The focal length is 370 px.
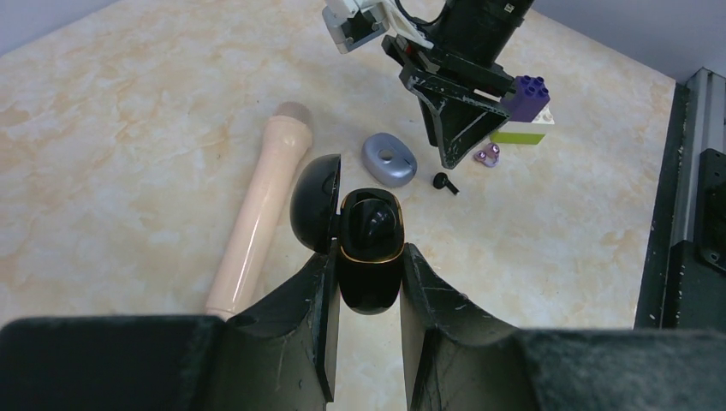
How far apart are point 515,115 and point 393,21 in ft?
0.706

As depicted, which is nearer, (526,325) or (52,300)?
(52,300)

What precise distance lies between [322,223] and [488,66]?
0.232 metres

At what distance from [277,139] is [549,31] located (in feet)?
1.690

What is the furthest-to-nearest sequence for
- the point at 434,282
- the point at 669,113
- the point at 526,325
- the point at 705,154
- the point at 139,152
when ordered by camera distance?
1. the point at 669,113
2. the point at 705,154
3. the point at 139,152
4. the point at 526,325
5. the point at 434,282

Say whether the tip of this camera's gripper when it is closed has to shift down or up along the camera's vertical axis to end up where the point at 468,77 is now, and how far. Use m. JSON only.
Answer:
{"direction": "up", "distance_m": 0.117}

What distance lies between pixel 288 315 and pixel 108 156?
37.2 centimetres

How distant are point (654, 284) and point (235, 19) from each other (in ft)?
1.953

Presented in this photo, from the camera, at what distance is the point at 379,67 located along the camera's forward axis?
489 mm

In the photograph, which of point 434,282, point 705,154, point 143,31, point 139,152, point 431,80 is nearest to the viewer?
point 434,282

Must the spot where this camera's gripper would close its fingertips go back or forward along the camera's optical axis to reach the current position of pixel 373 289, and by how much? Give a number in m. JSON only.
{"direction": "back", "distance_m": 0.029}

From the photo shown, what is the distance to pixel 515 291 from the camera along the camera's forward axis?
1.170ft

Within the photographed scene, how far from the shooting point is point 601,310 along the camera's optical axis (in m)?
0.362

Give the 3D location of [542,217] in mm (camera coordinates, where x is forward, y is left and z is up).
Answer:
(408, -192, -13)

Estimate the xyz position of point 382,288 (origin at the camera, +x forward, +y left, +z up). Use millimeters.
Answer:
(120, -4, -27)

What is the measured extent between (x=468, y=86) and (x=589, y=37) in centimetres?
54.9

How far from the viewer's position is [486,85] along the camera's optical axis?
29.0 centimetres

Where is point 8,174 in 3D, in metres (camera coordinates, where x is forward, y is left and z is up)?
(0.330, 0.326, 0.028)

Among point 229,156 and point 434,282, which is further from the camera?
point 229,156

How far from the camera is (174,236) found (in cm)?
32.7

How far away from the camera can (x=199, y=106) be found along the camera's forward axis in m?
0.405

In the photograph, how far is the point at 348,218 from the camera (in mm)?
124

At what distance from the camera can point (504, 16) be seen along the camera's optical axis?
263mm

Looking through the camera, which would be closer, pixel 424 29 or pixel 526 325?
pixel 424 29

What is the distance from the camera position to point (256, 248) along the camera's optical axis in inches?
12.10

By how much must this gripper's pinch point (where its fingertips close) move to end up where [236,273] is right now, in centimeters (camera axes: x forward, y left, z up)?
(14.4, 10.5, -3.5)

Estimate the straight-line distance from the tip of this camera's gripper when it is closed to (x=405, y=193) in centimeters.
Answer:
24.9
